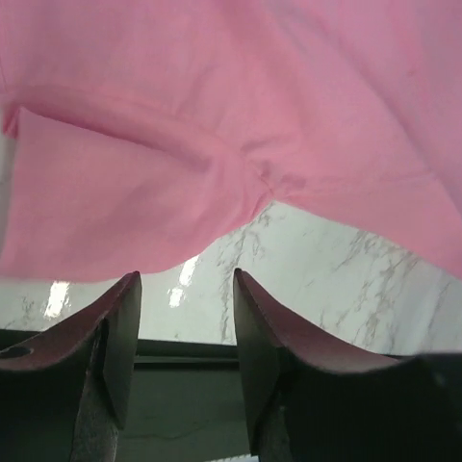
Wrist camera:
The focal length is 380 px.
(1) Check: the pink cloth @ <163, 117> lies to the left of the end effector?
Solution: Yes
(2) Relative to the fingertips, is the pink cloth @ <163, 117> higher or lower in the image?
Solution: Higher
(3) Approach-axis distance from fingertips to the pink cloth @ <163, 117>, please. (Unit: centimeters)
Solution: 14 centimeters
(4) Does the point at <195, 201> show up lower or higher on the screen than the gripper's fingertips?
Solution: Higher
